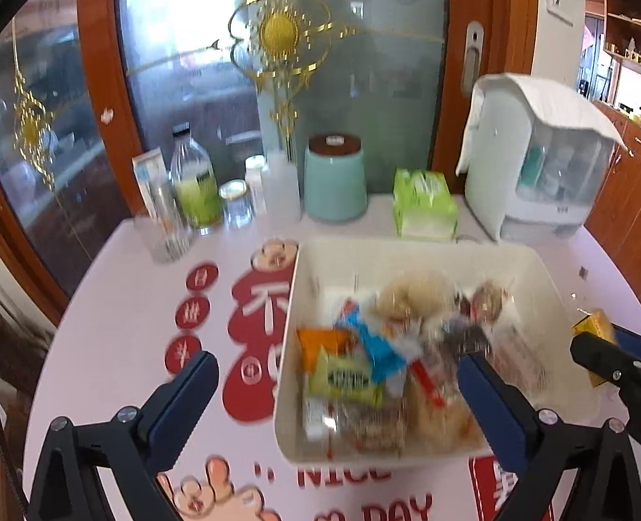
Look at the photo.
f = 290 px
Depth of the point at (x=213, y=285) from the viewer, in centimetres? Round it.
It's roughly 41 centimetres from the lens.

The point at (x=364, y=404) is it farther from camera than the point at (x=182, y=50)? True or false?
False

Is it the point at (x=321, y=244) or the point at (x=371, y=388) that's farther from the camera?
The point at (x=321, y=244).

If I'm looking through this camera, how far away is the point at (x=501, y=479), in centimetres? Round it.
Roughly 19 centimetres from the viewpoint.

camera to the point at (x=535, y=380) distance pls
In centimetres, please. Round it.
Its depth is about 22 centimetres.

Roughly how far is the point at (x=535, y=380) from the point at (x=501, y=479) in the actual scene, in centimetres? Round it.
Estimated: 11 centimetres.

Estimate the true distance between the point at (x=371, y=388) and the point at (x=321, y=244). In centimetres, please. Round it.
About 17 centimetres apart.

